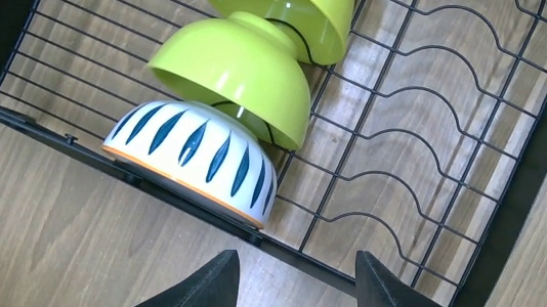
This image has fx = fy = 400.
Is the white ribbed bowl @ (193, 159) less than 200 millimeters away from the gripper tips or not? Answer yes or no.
Yes.
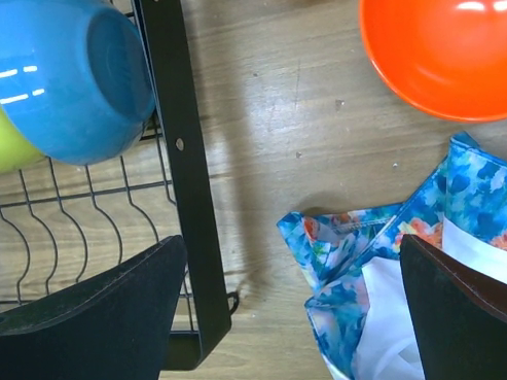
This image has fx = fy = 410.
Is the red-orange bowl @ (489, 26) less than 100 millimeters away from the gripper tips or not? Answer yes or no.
No.
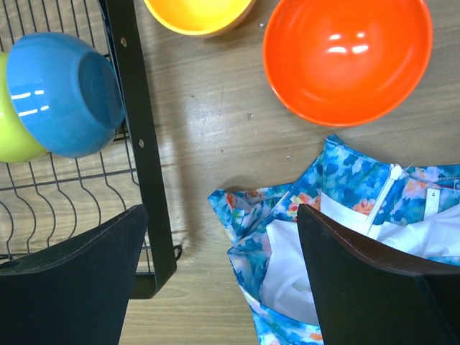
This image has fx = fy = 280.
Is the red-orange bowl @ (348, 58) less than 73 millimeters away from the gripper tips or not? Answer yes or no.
No.
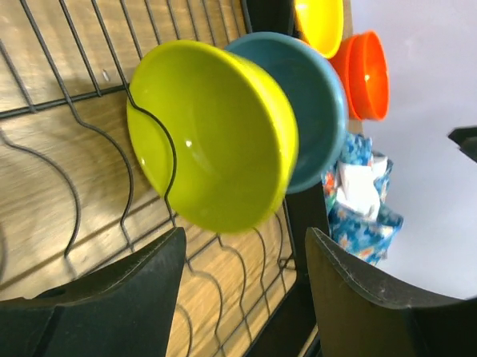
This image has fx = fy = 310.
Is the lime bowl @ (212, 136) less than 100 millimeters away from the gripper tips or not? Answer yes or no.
Yes.
